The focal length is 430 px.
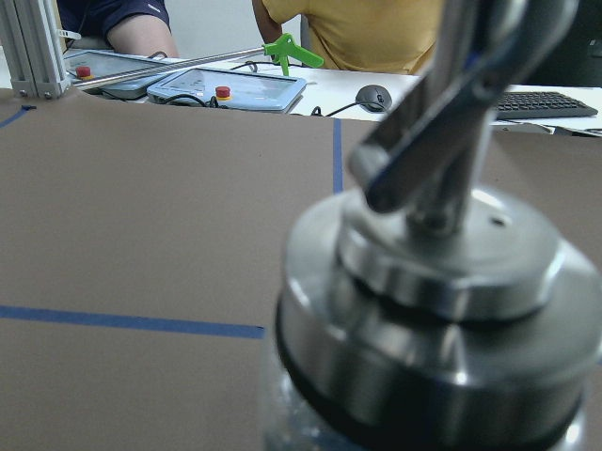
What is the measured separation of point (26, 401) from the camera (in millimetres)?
223

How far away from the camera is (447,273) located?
76mm

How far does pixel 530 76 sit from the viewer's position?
0.690 m

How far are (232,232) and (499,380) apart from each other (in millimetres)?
300

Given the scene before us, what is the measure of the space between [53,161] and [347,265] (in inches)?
17.85

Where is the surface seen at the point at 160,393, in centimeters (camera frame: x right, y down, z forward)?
(-7.6, 9.0, 23.2)

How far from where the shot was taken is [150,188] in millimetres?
413

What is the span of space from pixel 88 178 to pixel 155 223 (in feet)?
0.356

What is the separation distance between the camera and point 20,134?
49.4cm

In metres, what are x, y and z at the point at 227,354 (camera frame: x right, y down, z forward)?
(-0.044, 0.077, 0.257)

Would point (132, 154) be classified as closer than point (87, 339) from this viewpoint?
No

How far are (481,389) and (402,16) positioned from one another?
1.328m

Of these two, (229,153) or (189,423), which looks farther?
(229,153)

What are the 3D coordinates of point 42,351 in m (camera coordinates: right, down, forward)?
(-0.149, 0.074, 0.249)

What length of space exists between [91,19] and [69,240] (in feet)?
4.373

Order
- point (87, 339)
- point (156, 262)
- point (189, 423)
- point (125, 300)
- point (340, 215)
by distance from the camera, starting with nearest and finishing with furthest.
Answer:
point (340, 215) < point (189, 423) < point (87, 339) < point (125, 300) < point (156, 262)

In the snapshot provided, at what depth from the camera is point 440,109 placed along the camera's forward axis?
0.066 meters

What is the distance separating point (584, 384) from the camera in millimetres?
251

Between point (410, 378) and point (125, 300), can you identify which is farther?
point (125, 300)

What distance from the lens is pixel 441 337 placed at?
79 mm

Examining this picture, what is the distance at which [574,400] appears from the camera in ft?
0.548

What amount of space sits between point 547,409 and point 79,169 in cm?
45.2

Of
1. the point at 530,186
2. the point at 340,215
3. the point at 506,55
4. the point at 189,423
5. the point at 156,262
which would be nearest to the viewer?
the point at 506,55
